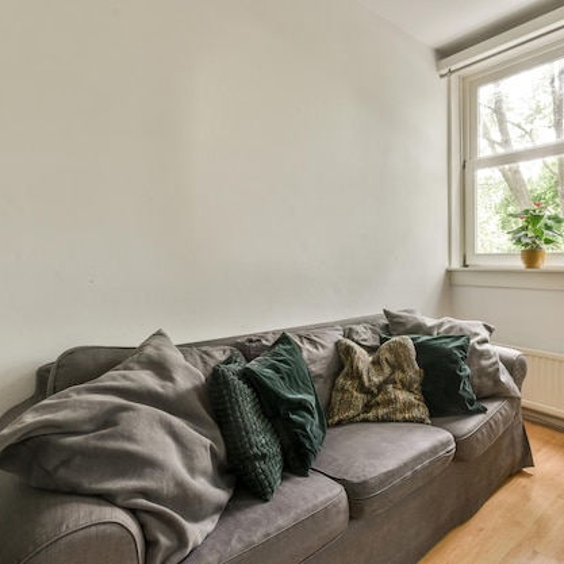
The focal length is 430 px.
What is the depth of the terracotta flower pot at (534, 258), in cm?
285.8
